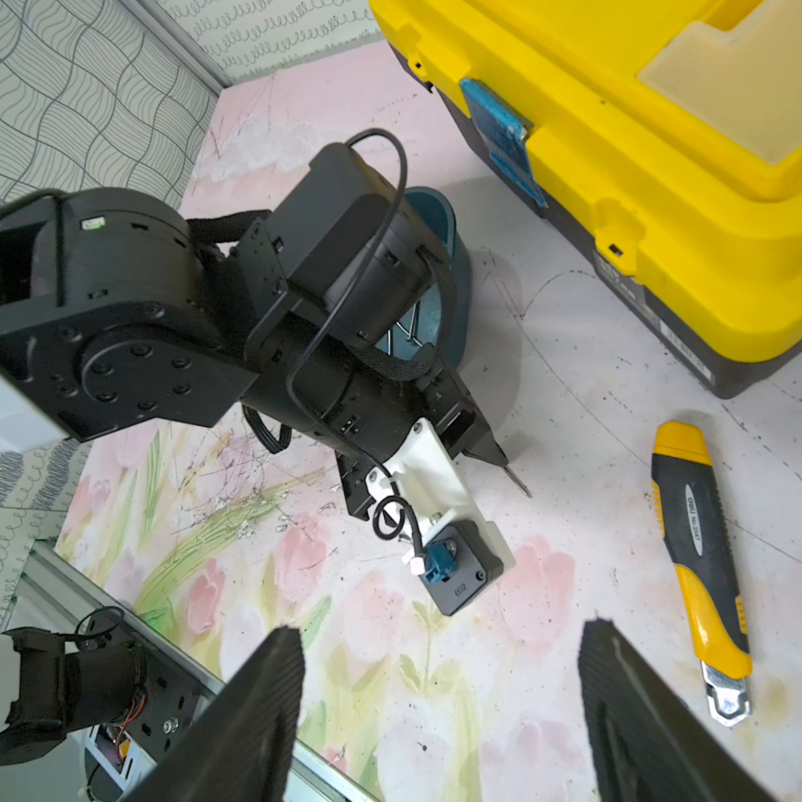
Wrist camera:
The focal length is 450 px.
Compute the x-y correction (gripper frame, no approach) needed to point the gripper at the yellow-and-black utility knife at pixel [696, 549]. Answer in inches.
5.9 inches right; 4.2 inches down
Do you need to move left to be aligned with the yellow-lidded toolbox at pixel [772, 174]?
nope
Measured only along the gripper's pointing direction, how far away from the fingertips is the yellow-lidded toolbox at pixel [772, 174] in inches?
approx. 3.9 inches
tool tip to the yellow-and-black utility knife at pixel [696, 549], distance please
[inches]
approx. 9.0 inches
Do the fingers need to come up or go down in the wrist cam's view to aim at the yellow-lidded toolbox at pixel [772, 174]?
up
